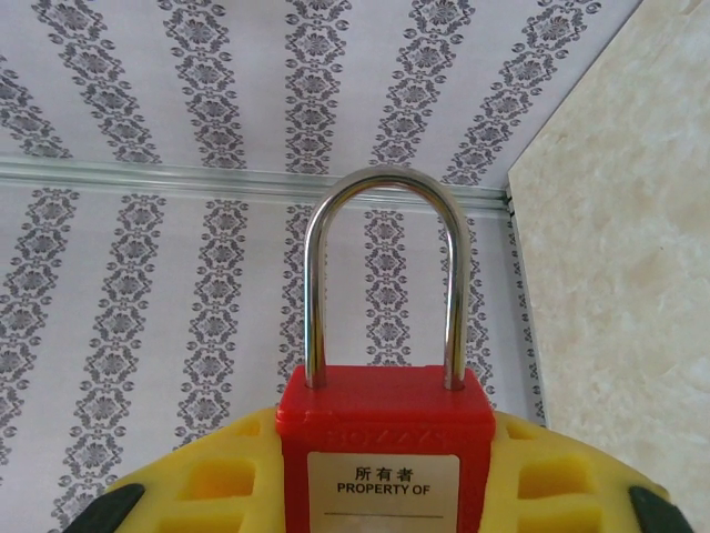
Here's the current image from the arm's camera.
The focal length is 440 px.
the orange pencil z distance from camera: Orange pencil not found.
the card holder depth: No card holder in view.
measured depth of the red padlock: 3 inches.
